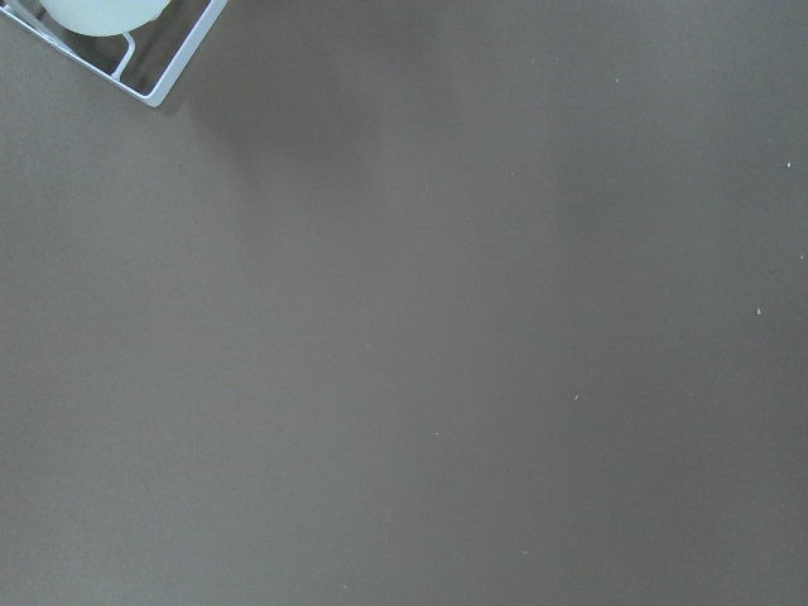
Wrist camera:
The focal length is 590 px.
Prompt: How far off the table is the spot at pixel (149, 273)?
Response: roughly 0.0 inches

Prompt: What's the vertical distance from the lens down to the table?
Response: roughly 14.4 inches

